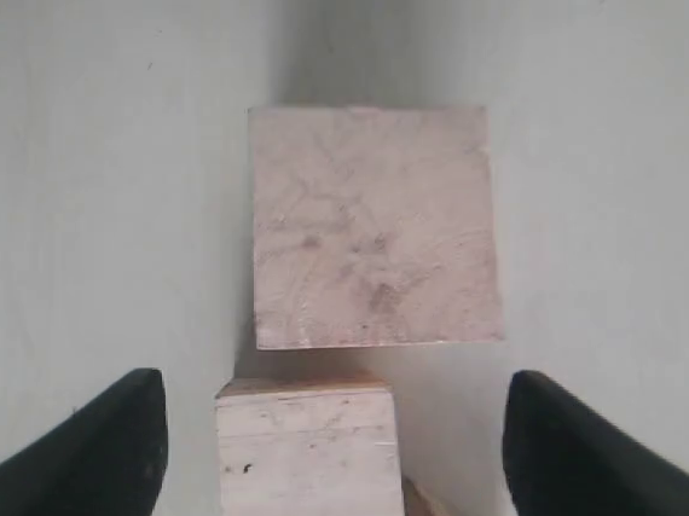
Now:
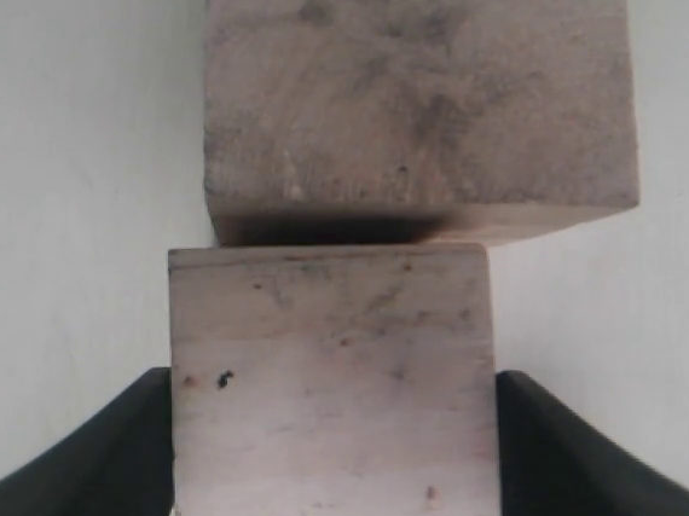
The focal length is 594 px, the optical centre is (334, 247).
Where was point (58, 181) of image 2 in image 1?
[170, 278]
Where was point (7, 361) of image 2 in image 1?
hidden
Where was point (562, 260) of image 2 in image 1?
[525, 294]
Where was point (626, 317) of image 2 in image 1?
[577, 331]
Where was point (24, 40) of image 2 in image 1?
[136, 185]
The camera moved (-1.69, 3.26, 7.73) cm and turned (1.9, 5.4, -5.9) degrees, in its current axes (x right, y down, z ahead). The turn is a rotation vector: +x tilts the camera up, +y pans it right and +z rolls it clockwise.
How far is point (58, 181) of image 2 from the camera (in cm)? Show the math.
In image 1: (170, 278)
Lens distortion: small
Corrected for the turn = (170, 278) rotated by (-1.9, -5.4, 5.9) degrees = (104, 279)
Disparity in y = 279 - 181 = 98 px
Pixels from centre = 279 - 247 = 32 px
Depth = (focal length * move down - pixels from centre * move ahead) / disparity = (594 * 3.26 - 32 * 7.73) / 98 = (1936.44 - 247.36) / 98 = 1689.08 / 98 = 17.2 cm
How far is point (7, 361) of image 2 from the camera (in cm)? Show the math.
In image 1: hidden, so can't triangulate
Estimated depth: about 16.8 cm
